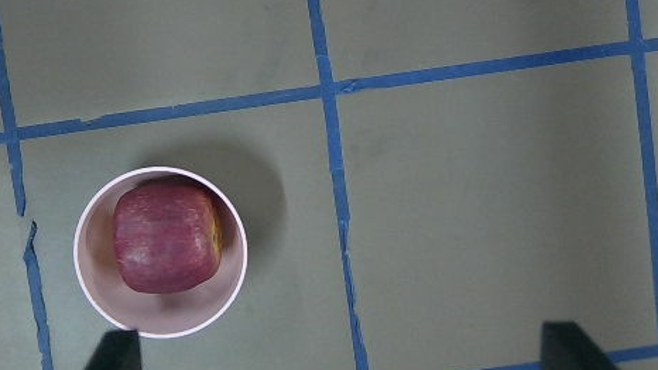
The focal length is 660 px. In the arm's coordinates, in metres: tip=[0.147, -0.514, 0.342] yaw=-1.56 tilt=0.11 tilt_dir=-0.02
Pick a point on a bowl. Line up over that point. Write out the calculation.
Bowl: at (161, 315)
Spot straight below the gripper: (307, 181)
Offset right in the picture: about -0.111 m
Offset up in the picture: about -0.094 m
Picture right, in the arm's axes = (cos(yaw), sin(yaw)) = (cos(-1.56), sin(-1.56)) = (0.011, -1.000)
Picture up, in the arm's axes = (-sin(yaw), cos(yaw)) = (1.000, 0.011)
Move = offset right * picture right + offset up * picture up = -0.111 * (0.011, -1.000) + (-0.094) * (1.000, 0.011) = (-0.095, 0.110) m
Target = tip + move = (0.147, -0.514) + (-0.095, 0.110) = (0.052, -0.404) m
Length of the move = sqrt((-0.095)^2 + 0.110^2) = 0.145 m
Lined up to begin with (within 0.02 m)? 0.145 >= 0.02, so no
